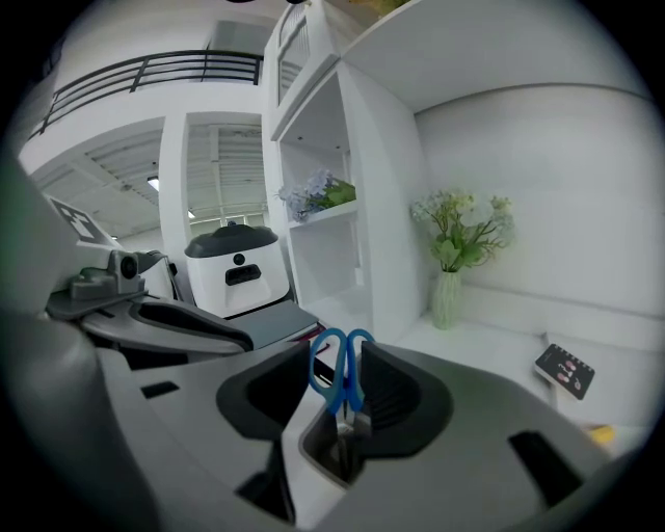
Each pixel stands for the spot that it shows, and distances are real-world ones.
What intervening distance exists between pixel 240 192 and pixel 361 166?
421.9 cm

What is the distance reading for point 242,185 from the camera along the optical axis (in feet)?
10.24

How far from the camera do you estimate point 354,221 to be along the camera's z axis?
0.54 metres

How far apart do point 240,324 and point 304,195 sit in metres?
0.30

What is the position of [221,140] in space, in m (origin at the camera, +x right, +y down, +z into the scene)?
(-1.521, -1.693, 1.517)

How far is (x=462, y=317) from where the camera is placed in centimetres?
29.9

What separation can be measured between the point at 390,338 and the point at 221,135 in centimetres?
265.5

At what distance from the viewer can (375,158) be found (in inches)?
7.67

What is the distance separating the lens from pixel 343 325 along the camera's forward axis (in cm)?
34.9

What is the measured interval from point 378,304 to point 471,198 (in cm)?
19.0

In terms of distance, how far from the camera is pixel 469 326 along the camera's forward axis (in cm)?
26.7

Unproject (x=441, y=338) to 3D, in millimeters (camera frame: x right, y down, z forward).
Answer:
(211, 144, 261)

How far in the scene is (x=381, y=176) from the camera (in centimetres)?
20.5

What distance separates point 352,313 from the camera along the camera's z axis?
0.40m

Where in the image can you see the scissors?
(341,372)

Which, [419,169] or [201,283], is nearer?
[419,169]

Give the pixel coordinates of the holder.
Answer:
(329, 456)

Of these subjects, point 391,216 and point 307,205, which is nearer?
point 391,216

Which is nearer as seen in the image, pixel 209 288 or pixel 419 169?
pixel 419 169
